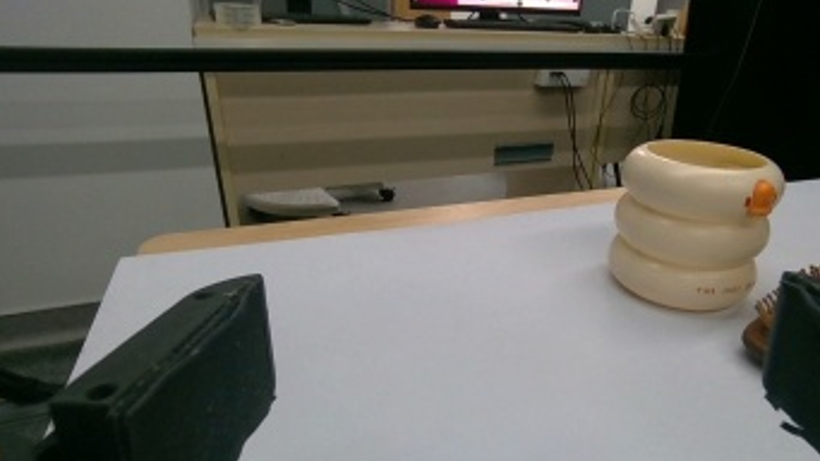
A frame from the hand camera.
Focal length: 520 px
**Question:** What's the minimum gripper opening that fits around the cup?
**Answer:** 10.4 cm

